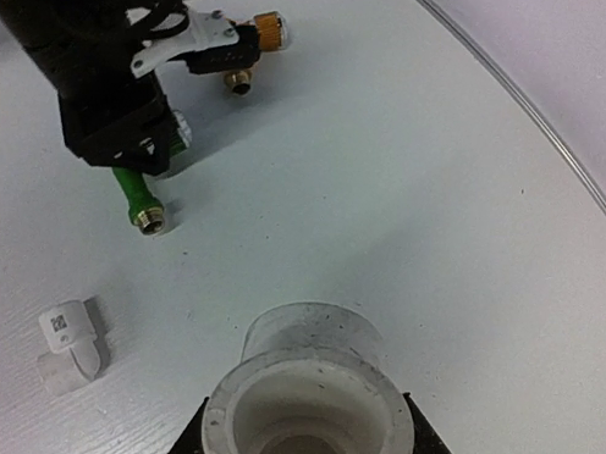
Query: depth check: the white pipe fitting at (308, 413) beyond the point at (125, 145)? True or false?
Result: False
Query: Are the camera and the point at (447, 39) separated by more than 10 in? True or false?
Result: True
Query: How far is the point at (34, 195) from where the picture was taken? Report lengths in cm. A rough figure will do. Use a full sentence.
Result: The estimated depth of the point at (34, 195) from the camera is 32 cm.
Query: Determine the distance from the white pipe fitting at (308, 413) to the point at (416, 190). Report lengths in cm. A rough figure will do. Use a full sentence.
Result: The distance from the white pipe fitting at (308, 413) to the point at (416, 190) is 33 cm.
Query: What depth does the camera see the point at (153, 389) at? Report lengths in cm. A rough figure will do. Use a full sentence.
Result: The camera sees the point at (153, 389) at a depth of 28 cm.
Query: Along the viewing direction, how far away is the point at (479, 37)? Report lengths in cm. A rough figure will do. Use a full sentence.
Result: Seen from the camera, the point at (479, 37) lies at a depth of 51 cm.
